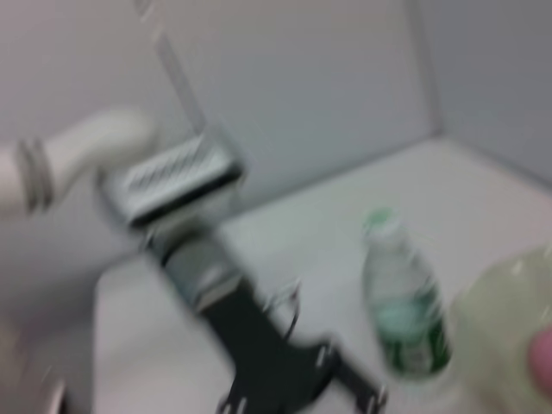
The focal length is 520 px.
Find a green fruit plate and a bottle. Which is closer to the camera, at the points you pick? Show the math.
Green fruit plate: at (507, 336), depth ≈ 46.9 cm
Bottle: at (404, 311), depth ≈ 40.6 cm
Comparison: 40.6 < 46.9
Closer to the camera: bottle
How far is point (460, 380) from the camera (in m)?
0.454
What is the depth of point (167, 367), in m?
0.572
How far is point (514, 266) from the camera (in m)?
0.491
